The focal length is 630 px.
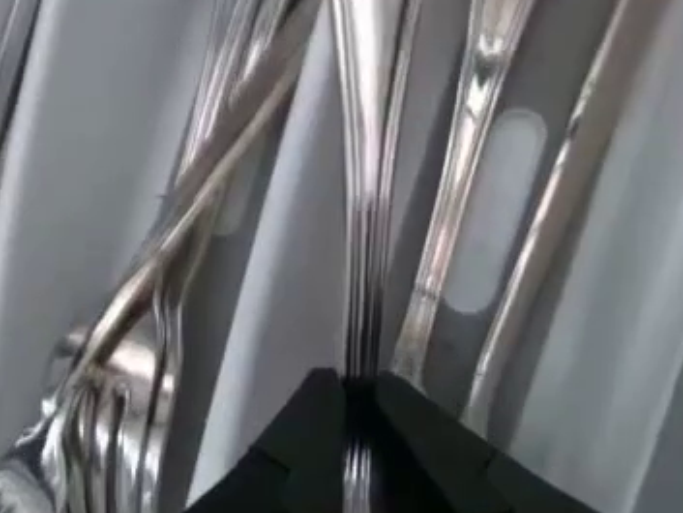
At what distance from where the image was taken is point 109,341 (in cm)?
13.4

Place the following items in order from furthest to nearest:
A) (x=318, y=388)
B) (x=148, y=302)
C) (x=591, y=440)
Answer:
(x=148, y=302) → (x=591, y=440) → (x=318, y=388)

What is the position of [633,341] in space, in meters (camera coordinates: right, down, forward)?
(0.051, 0.015, 0.112)

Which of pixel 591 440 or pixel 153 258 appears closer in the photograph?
pixel 591 440

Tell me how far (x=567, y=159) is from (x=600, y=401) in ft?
0.147

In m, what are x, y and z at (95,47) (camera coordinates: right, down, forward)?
(-0.054, -0.045, 0.136)

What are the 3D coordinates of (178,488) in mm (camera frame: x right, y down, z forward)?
(-35, 49, 129)

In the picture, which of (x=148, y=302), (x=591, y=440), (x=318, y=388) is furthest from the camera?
(x=148, y=302)

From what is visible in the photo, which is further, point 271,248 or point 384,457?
point 271,248

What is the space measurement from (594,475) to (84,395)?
0.338ft

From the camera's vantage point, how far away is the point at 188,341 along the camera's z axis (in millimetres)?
134

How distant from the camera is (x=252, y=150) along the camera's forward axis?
137 mm

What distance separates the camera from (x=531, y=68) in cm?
12.6

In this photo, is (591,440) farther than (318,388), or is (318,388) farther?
(591,440)

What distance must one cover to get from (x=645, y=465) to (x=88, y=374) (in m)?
0.111

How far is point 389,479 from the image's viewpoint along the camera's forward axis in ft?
0.287

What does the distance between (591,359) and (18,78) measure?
0.159 metres

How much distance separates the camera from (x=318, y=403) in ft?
0.276

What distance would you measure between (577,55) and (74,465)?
0.132 metres

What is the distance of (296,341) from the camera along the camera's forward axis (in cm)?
12.0

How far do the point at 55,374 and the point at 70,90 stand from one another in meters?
0.062

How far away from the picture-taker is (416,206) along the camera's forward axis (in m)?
0.125

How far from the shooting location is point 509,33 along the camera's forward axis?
126mm
